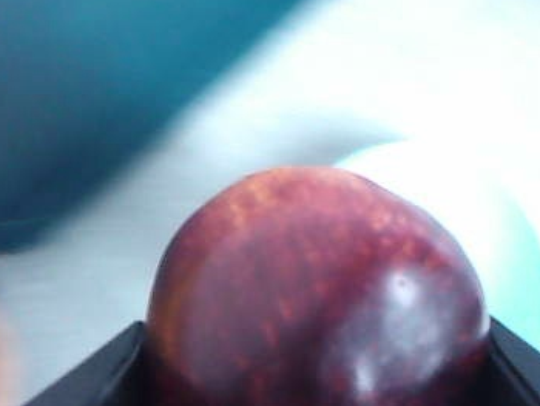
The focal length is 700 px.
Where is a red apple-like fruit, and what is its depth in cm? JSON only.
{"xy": [320, 321], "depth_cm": 9.2}
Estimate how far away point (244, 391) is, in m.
0.092
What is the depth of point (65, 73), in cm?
32.8
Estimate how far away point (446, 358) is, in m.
0.096
